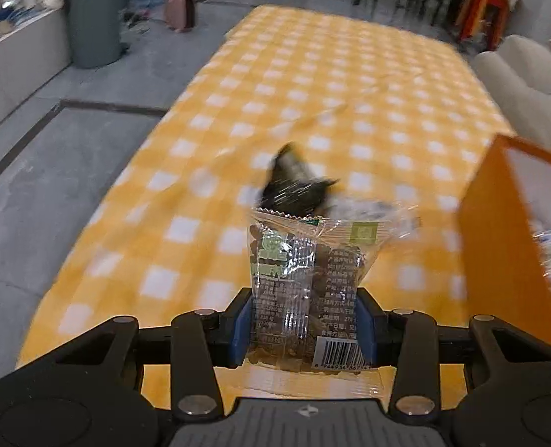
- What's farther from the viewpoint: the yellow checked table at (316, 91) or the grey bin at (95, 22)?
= grey bin
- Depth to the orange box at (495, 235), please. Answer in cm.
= 28
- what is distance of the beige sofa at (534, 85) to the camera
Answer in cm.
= 87
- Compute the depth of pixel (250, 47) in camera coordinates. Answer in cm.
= 67
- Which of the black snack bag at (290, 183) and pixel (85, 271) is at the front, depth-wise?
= pixel (85, 271)
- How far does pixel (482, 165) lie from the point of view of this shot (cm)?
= 34
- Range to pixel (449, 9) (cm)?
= 279
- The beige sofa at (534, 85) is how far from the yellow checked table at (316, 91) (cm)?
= 81
